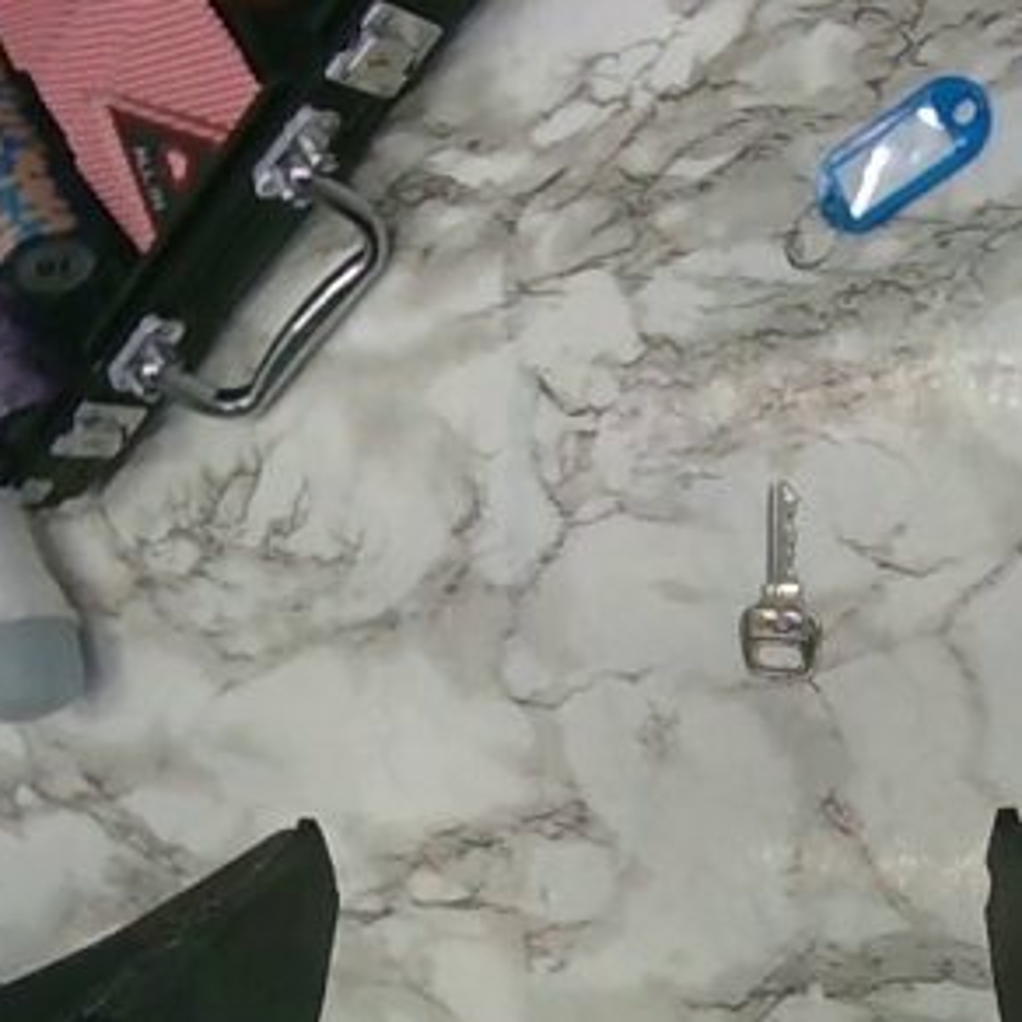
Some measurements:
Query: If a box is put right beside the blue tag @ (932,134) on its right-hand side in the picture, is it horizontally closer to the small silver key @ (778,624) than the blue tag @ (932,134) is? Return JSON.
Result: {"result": "no"}
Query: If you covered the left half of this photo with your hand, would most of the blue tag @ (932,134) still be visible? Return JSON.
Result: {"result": "yes"}
